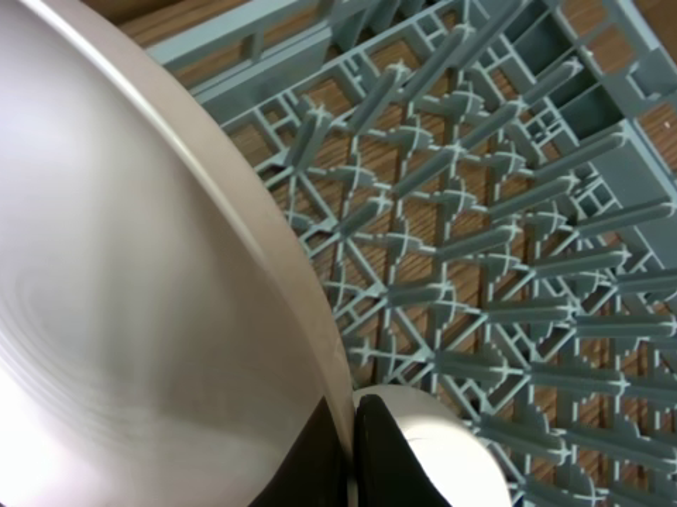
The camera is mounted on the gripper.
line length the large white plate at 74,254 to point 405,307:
221 millimeters
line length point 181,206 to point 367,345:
214 millimeters
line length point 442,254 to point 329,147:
106 millimeters
